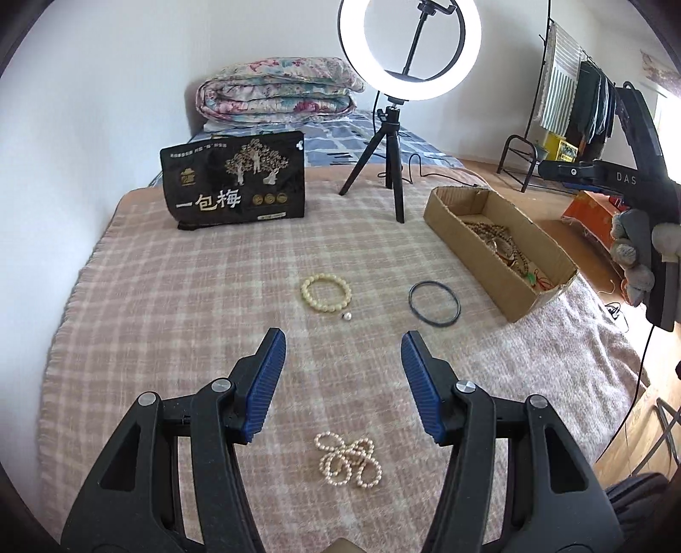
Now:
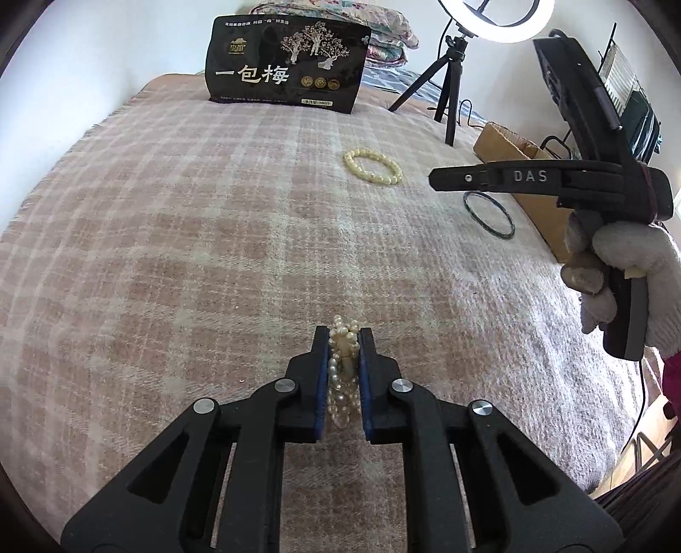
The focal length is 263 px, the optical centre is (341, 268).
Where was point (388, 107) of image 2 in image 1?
[340, 190]
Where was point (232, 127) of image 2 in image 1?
[205, 272]
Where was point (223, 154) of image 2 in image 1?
[206, 309]
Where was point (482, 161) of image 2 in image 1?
[432, 230]
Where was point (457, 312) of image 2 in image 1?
[398, 415]
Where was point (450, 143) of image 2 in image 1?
[400, 219]
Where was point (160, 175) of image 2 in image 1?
[164, 338]
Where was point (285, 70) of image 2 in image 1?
[236, 192]
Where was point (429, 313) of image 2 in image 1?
[375, 420]
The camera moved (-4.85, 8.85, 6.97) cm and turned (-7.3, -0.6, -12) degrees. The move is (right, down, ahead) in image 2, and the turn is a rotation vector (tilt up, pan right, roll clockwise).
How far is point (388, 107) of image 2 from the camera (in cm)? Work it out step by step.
Same point in image 1: (340, 190)
Lens distortion: too large to triangulate
Depth by eye: about 42.6 cm
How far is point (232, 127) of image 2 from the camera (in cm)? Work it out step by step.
Same point in image 1: (205, 272)
Lens distortion: too large to triangulate
Depth by eye: about 25.4 cm
